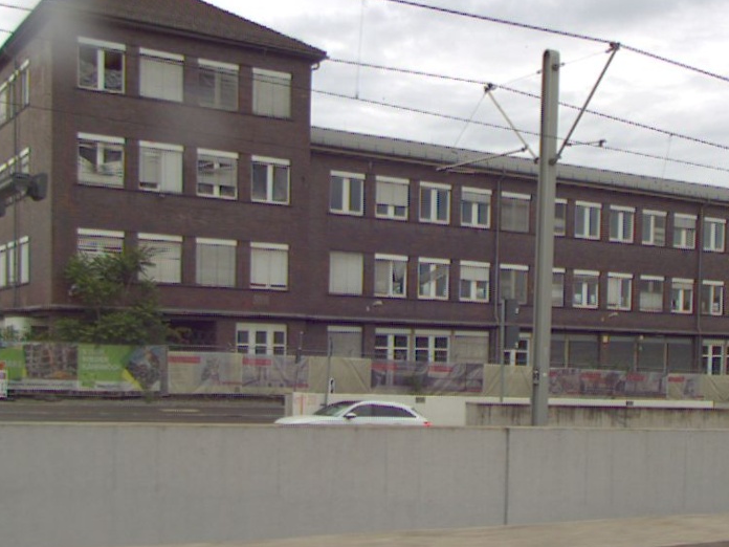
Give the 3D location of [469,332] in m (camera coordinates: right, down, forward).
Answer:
(5.70, 3.13, 55.72)

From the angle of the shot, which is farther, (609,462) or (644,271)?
(644,271)

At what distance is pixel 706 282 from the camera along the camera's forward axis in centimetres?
6568

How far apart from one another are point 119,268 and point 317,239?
1064 centimetres

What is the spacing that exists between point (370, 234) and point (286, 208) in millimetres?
5479

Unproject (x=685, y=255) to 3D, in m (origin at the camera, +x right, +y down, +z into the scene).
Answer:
(20.02, -1.03, 64.69)

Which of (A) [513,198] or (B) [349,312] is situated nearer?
(B) [349,312]

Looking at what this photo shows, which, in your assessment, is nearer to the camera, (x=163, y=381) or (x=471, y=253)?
(x=163, y=381)

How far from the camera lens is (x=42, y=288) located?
1724 inches

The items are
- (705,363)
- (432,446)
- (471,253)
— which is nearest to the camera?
(432,446)

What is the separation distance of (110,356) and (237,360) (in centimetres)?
553

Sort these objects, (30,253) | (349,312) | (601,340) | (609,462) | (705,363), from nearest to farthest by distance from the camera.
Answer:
(609,462)
(30,253)
(349,312)
(601,340)
(705,363)

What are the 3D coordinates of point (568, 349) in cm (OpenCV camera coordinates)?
(1171, 419, 5918)

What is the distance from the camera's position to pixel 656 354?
6282cm

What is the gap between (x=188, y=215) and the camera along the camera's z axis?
4657 centimetres

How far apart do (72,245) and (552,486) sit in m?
33.4

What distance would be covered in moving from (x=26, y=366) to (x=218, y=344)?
381 inches

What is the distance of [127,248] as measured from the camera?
43.9 meters

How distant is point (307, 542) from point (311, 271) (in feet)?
127

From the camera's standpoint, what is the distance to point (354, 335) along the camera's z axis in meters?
52.0

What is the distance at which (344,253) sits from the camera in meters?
51.9

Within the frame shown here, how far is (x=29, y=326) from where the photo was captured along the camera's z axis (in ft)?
160

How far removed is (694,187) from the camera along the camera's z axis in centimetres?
6485
